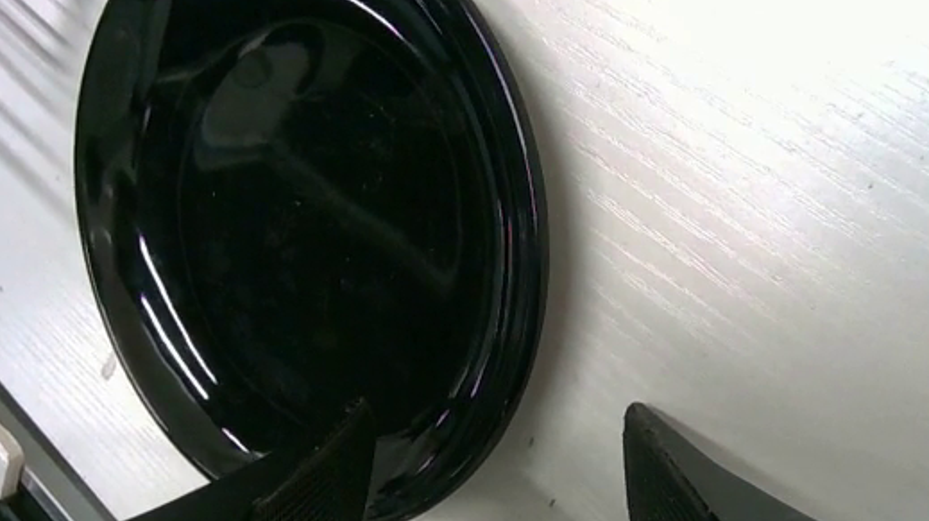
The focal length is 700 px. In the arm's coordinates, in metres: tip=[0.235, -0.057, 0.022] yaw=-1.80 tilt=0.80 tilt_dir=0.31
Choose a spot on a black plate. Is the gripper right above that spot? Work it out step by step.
Black plate: at (308, 178)
Where the gripper would land: (500, 418)
Error right in the image ≈ -0.059 m
Error up in the image ≈ 0.050 m
Image right, in the arm's axes = (cos(yaw), sin(yaw)) = (cos(-1.80), sin(-1.80)) = (-0.227, -0.974)
Image up, in the arm's axes = (-sin(yaw), cos(yaw)) = (0.974, -0.227)
Move = error right × image right + error up × image up = -0.059 × (-0.227, -0.974) + 0.050 × (0.974, -0.227) = (0.062, 0.046) m
Goal = tip + move = (0.235, -0.057) + (0.062, 0.046) = (0.297, -0.011) m
Distance to move = √(0.062² + 0.046²) = 0.077 m
Lined up (within 0.02 m)? 0.077 ≥ 0.02, so no
